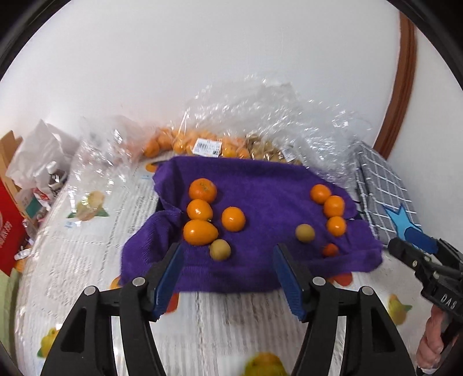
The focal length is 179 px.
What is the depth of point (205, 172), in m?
0.308
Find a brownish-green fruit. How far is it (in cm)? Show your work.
Pixel: (220, 249)
Edge pixels: (216, 239), (223, 260)
Apparent span = sqrt((223 - 216)^2 + (260 - 239)^2) = 22 px
Physical span ≈ 2.5 cm
Depth = focal length * physical span / apparent span = 179 * 2.5 / 22 = 20.3 cm
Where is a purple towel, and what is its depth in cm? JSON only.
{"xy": [260, 185], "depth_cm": 32.0}
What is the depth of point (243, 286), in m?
0.175
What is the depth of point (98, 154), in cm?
25.3
